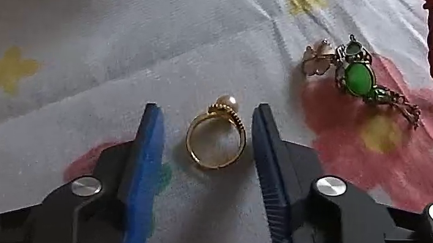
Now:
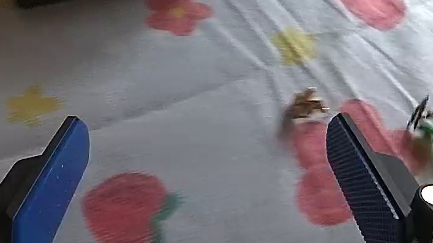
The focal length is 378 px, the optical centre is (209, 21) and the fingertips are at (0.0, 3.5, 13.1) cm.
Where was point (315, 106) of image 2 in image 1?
[329, 60]
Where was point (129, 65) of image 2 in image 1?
[117, 20]
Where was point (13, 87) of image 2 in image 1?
out of view
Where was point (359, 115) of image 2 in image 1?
[378, 72]
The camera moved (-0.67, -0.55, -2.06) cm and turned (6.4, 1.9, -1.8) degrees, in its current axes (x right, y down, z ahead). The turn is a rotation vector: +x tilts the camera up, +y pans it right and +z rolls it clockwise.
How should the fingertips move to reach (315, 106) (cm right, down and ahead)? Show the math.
Same point in image 1: (329, 60)
Lens distortion: small
Corrected for the turn = (329, 60) rotated by (-6.4, -1.9, 1.8) degrees = (315, 106)
Shift in x = 315 − 315 = 0 px, too small to triangulate
Depth ≈ 16.6 cm
Right of the camera ≈ 4.9 cm
Down from the camera ≈ 3.9 cm
From the fingertips = (right, down, depth) − fingertips = (4.9, 3.9, 16.6) − (0.0, 3.5, 13.1) = (4.9, 0.4, 3.5) cm
Between the fingers? no
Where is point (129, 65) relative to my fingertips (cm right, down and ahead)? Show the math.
Same point in image 1: (117, 20)
Lens distortion: small
Corrected for the turn = (117, 20) rotated by (-6.4, -1.9, 1.8) degrees = (102, 59)
Shift in x = 102 − 129 = -27 px
Pixels from centre = 102 − 209 = -107 px
Depth = (focal length × move right − pixels from centre × move ahead) / shift = (378 × (-0.67) − (-107) × (-2.06)) / (-27) = (-253.26 − 220.42) / (-27) = -473.68 / (-27) = 17.5 cm
Right of the camera = (x − centre x) × depth / focal length = (129 − 209) × 17.5 / 378 = -3.7 cm
Down from the camera = (y − centre y) × depth / focal length = (65 − 21) × 17.5 / 378 = 2.0 cm
From the fingertips = (right, down, depth) − fingertips = (-3.7, 2.0, 17.5) − (0.0, 3.5, 13.1) = (-3.7, -1.5, 4.4) cm
Between the fingers? no
